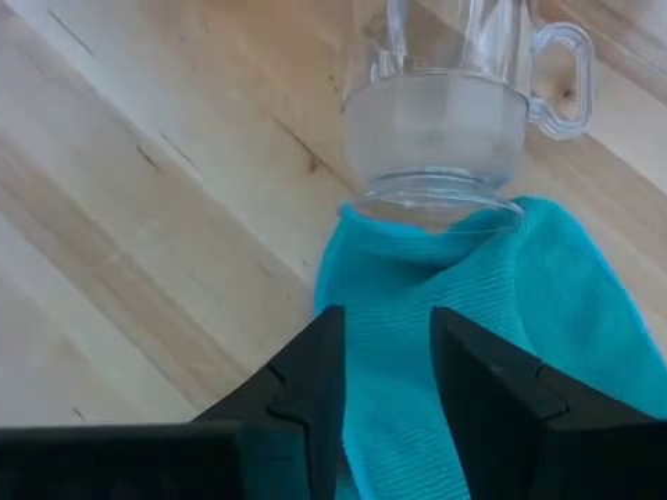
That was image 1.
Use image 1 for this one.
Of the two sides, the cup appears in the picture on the right.
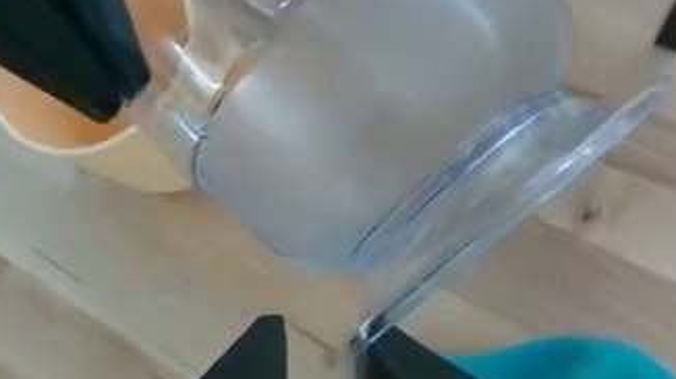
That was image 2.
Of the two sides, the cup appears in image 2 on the left.
